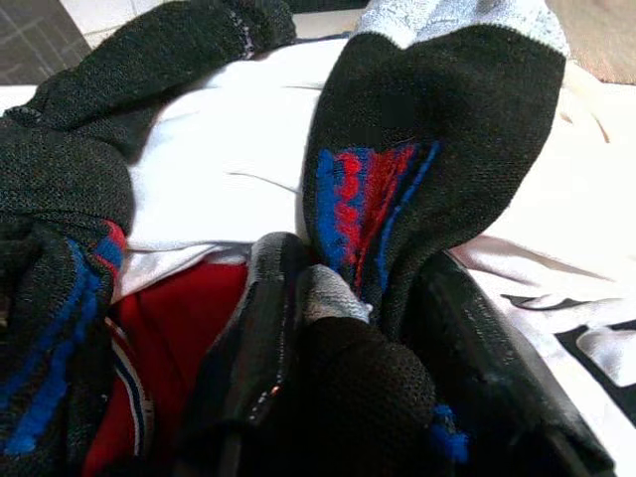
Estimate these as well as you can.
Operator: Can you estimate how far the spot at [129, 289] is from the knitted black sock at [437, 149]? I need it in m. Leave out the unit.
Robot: 0.090
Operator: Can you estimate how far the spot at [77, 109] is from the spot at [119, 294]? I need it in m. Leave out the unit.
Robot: 0.058
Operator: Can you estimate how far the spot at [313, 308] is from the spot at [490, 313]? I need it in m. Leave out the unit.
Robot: 0.029
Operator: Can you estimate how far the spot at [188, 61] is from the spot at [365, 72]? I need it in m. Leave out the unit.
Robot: 0.070
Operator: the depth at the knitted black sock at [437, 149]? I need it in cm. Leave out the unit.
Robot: 7.7
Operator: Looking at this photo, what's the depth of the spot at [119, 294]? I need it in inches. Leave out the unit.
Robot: 4.5
